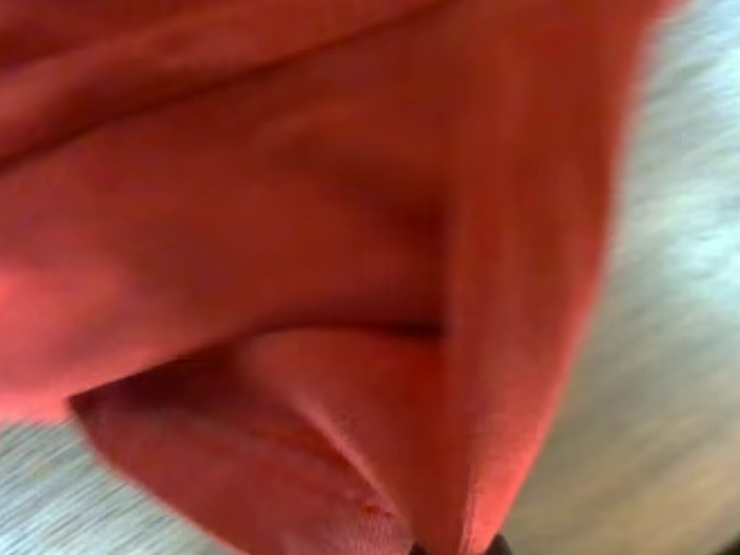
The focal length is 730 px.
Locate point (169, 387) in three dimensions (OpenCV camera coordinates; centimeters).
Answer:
(-4.8, 2.7, 18.3)

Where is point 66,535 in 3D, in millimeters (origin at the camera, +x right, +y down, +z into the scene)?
(-81, 70, 205)

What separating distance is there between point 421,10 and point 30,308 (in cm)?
10.9

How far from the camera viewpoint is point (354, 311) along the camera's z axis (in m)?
0.178

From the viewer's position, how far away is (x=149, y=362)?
0.177 m

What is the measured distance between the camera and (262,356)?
0.178 meters

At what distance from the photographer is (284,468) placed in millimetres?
176

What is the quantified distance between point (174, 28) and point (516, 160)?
82 millimetres

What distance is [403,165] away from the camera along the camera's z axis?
17.6cm

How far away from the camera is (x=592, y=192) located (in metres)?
0.193

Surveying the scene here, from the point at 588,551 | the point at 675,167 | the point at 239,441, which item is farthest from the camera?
the point at 588,551

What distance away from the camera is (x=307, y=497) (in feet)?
0.573

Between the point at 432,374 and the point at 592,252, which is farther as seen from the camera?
the point at 592,252

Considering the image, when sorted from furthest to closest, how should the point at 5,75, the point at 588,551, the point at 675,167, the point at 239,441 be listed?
1. the point at 588,551
2. the point at 675,167
3. the point at 239,441
4. the point at 5,75

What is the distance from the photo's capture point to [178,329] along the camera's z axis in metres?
0.175

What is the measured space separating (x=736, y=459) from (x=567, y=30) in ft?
0.546

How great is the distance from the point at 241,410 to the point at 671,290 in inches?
5.13

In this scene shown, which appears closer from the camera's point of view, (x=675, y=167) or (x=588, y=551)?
(x=675, y=167)

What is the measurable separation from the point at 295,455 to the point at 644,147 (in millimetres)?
123

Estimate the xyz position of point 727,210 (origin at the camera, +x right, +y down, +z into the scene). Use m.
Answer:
(0.107, -0.020, 0.207)

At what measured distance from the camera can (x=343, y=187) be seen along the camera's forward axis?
0.176 meters

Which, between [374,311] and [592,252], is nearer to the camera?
[374,311]

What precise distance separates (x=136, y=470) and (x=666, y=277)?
0.157m
